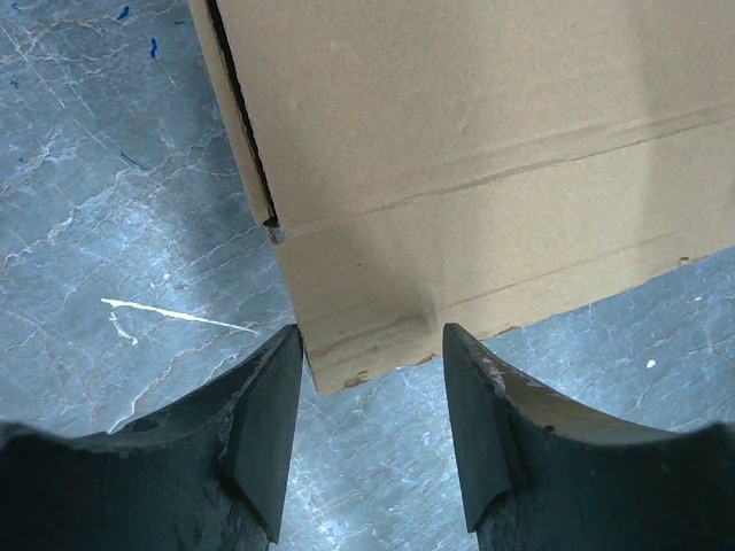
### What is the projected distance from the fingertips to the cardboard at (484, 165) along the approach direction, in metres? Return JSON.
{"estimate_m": 0.038}

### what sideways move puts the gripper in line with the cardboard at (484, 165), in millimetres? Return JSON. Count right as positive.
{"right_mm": 38}

